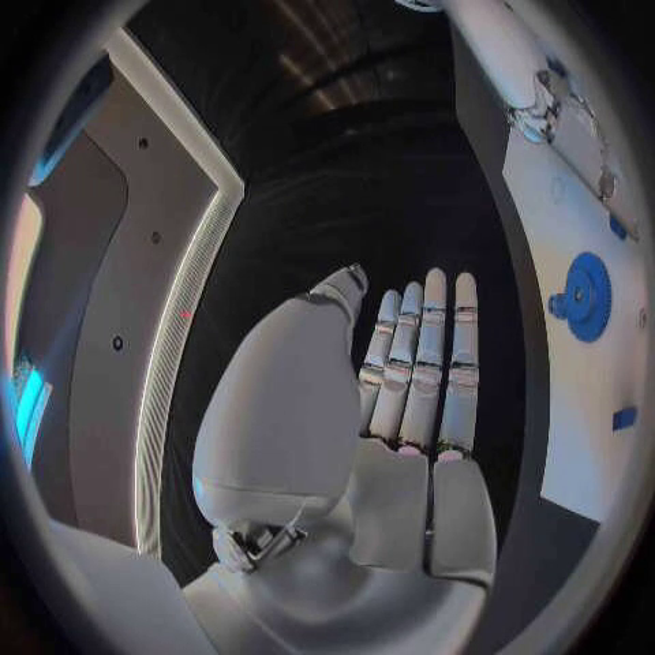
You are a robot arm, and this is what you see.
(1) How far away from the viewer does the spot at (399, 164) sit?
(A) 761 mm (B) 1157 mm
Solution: A
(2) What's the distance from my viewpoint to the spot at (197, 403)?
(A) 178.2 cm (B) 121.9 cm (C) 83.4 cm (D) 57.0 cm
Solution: C
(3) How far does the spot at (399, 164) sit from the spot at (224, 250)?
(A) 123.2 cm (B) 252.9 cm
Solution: A
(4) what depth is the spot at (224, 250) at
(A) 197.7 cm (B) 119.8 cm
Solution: B
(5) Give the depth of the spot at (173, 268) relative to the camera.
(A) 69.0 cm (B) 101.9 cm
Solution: B
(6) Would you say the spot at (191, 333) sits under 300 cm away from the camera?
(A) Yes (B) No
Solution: A
